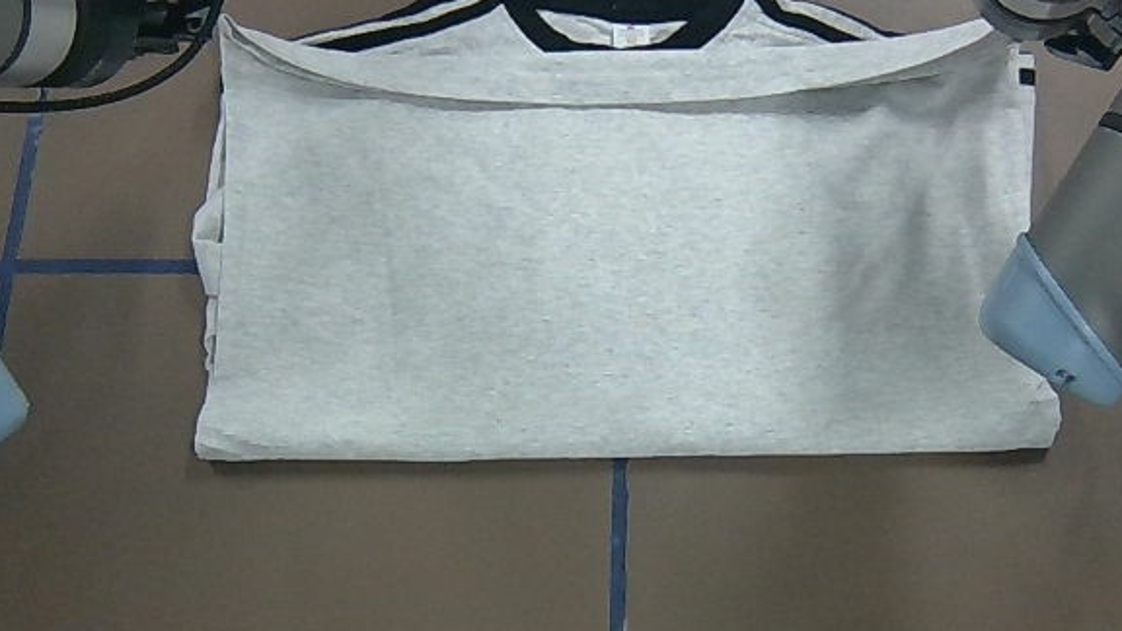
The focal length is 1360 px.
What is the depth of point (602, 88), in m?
0.93
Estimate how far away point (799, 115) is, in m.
0.93
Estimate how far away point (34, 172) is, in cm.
92.2
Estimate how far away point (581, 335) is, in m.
0.88
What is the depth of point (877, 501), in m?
0.84
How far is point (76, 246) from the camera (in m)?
0.90
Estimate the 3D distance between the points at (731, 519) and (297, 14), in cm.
48.1
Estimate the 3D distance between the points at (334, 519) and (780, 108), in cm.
40.8
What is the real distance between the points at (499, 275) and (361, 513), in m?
0.18
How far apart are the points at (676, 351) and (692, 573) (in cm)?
14.4
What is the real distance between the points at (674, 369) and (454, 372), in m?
0.14
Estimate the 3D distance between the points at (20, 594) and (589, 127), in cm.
46.9
